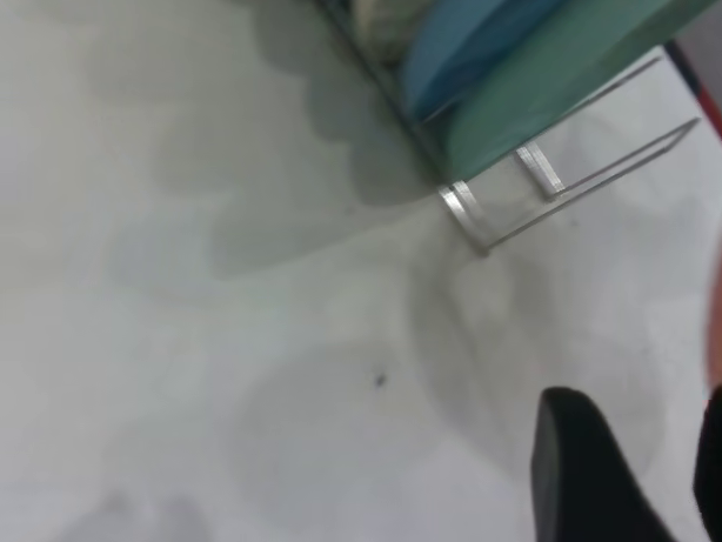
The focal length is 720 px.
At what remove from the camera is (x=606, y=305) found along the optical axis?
0.434 meters

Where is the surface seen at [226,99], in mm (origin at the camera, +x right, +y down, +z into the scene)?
(-56, -71, 302)

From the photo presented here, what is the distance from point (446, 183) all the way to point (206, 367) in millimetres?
171

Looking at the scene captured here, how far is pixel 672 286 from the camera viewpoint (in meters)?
0.497

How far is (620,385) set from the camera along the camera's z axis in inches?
16.29

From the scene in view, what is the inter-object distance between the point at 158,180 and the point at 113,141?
0.066 ft

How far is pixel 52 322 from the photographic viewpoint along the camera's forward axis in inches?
8.89

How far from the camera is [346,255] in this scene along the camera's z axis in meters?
0.313

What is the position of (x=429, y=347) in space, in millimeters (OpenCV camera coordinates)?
(31, 35, 325)

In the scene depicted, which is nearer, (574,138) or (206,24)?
(206,24)

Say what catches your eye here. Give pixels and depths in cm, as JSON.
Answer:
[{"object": "teal plate", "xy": [552, 87], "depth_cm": 26.9}, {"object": "blue plate", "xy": [480, 32], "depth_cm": 25.7}]

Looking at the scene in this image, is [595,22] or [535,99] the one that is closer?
[595,22]

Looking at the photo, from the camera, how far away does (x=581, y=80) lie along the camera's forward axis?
27.1 centimetres

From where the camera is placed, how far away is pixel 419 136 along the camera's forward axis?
0.361 meters

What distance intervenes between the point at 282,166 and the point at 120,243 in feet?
0.276

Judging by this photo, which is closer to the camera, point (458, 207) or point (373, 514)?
point (373, 514)

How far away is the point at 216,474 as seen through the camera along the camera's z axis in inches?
9.50

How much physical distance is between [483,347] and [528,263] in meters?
0.072
